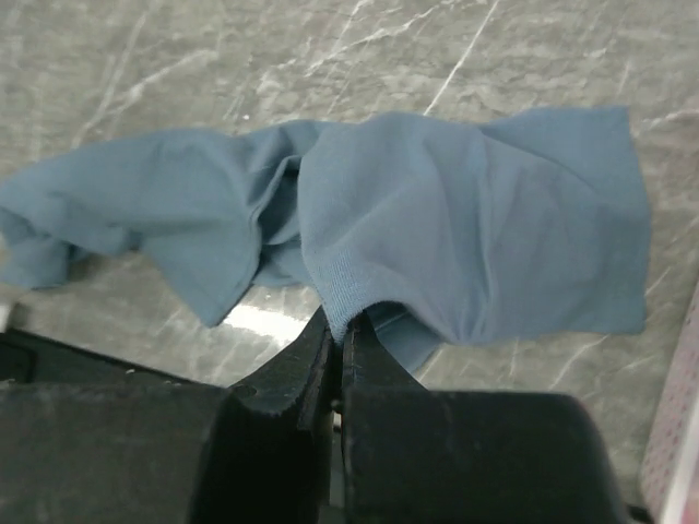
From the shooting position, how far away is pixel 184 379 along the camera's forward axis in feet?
1.342

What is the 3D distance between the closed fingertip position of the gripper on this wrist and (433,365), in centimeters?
24.1

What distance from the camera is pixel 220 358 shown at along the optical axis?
40.2cm

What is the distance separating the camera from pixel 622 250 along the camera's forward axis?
1.111 ft

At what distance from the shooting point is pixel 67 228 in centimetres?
39.4

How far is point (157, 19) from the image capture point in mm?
417

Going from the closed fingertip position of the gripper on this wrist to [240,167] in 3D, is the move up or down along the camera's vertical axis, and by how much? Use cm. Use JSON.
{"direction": "up", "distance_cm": 9.5}

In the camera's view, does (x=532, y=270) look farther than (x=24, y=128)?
No

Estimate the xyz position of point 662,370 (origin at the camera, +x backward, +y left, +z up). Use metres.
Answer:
(-0.338, -0.242, -0.088)

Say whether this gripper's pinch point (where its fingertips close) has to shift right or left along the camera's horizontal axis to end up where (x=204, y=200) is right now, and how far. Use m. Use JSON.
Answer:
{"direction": "left", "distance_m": 0.136}

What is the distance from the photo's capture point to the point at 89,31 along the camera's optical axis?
0.430 metres

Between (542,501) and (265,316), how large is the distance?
38.0 centimetres

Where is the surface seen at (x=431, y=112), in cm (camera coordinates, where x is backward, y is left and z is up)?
(-37.1, -6.3, 12.7)

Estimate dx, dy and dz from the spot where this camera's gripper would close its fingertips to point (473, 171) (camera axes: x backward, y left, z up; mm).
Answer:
(-173, -92, 85)

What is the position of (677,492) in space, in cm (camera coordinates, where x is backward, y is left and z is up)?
(-26.2, -19.7, -14.3)

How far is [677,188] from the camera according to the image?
33.7 centimetres

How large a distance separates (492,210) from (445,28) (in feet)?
0.563

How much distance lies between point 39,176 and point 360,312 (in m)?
0.419

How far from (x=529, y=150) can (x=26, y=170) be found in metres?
0.462

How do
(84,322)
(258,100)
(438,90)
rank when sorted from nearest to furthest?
(438,90) < (258,100) < (84,322)

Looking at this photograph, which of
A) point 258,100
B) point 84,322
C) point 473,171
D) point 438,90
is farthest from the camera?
point 84,322

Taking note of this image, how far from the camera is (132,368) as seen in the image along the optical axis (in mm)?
418

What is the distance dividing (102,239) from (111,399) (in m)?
0.423

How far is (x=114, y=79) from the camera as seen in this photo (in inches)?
16.71

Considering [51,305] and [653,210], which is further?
[51,305]

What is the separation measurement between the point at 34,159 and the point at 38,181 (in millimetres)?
58
